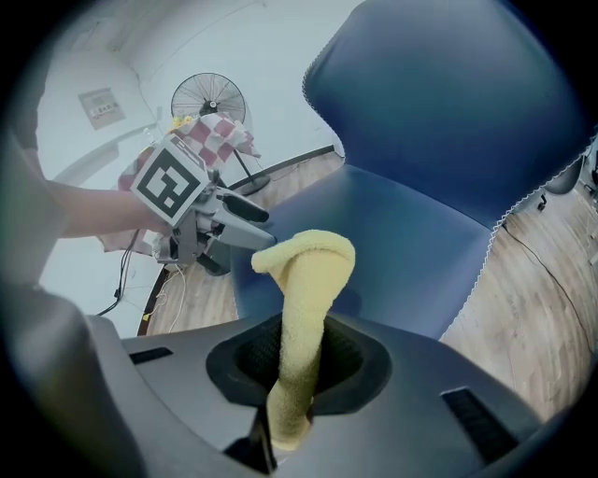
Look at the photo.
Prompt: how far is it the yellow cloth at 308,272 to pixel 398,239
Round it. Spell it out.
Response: Seven inches.

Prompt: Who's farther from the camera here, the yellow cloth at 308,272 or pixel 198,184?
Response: Pixel 198,184.

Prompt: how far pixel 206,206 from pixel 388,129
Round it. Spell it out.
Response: Twelve inches.

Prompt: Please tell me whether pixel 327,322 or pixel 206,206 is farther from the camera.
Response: Pixel 206,206.

